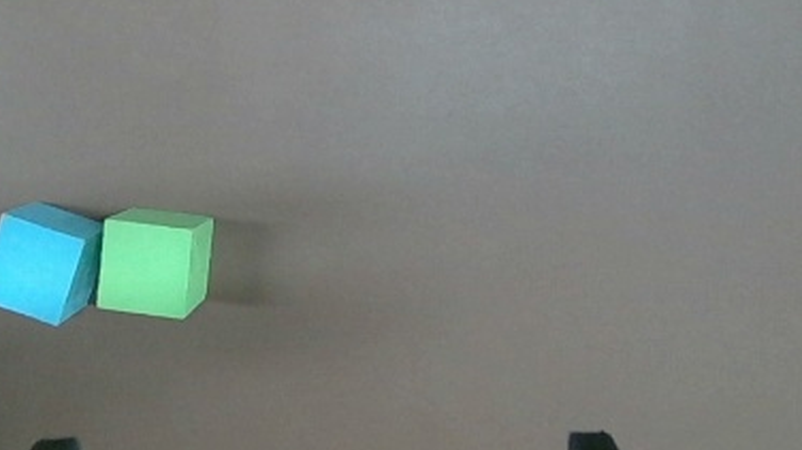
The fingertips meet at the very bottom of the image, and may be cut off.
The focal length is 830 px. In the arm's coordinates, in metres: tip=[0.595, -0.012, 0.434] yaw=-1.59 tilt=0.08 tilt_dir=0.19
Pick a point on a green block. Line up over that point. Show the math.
Green block: at (156, 250)
Going straight down, the gripper lands at: (372, 204)
Gap right in the picture ≈ -0.141 m
Gap up in the picture ≈ -0.022 m
Picture right, in the arm's axes = (cos(yaw), sin(yaw)) = (cos(-1.59), sin(-1.59)) = (-0.019, -1.000)
Picture up, in the arm's axes = (-sin(yaw), cos(yaw)) = (1.000, -0.019)
Move = gap right * picture right + gap up * picture up = -0.141 * (-0.019, -1.000) + (-0.022) * (1.000, -0.019) = (-0.019, 0.141) m
New position = tip + move = (0.595, -0.012) + (-0.019, 0.141) = (0.576, 0.129) m
Distance to move = sqrt((-0.019)^2 + 0.141^2) = 0.142 m
Already lined up (within 0.02 m)? 0.142 >= 0.02, so no
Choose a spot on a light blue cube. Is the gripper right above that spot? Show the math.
Light blue cube: at (43, 254)
Going straight down, the gripper lands at: (372, 204)
Gap right in the picture ≈ -0.216 m
Gap up in the picture ≈ -0.024 m
Picture right, in the arm's axes = (cos(yaw), sin(yaw)) = (cos(-1.59), sin(-1.59)) = (-0.019, -1.000)
Picture up, in the arm's axes = (-sin(yaw), cos(yaw)) = (1.000, -0.019)
Move = gap right * picture right + gap up * picture up = -0.216 * (-0.019, -1.000) + (-0.024) * (1.000, -0.019) = (-0.020, 0.216) m
New position = tip + move = (0.595, -0.012) + (-0.020, 0.216) = (0.575, 0.204) m
Distance to move = sqrt((-0.020)^2 + 0.216^2) = 0.217 m
Lined up (within 0.02 m)? 0.217 >= 0.02, so no
